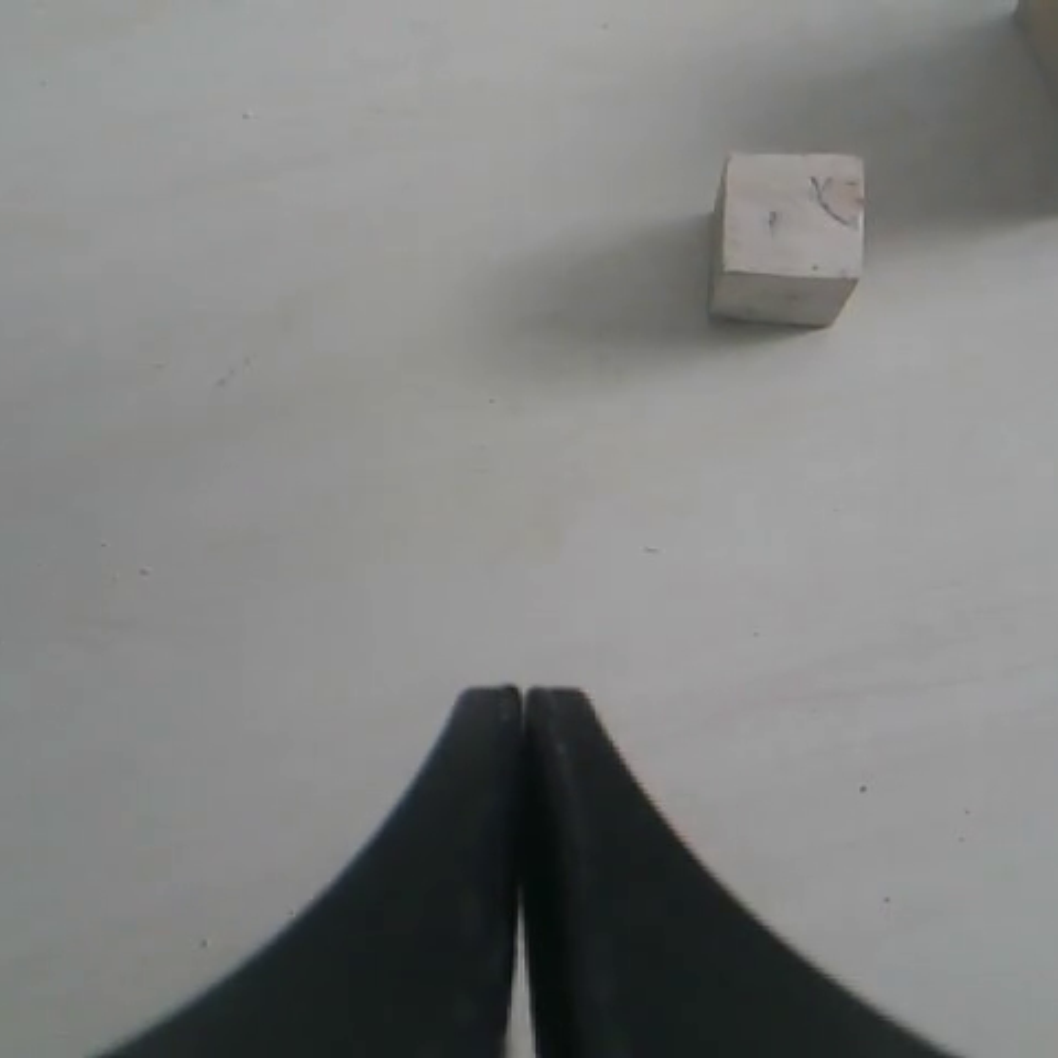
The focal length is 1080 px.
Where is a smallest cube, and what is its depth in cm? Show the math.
Location: (785, 263)
Edges: (786, 155), (786, 322)
Span in pixels = 322 - 155 = 167 px
Real span ~ 5.0 cm
Distance from the camera = focal length * real span / span in pixels = 1080 * 5.0 / 167 = 32.3 cm
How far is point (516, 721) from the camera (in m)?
0.106
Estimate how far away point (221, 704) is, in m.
0.336
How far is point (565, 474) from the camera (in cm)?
34.6
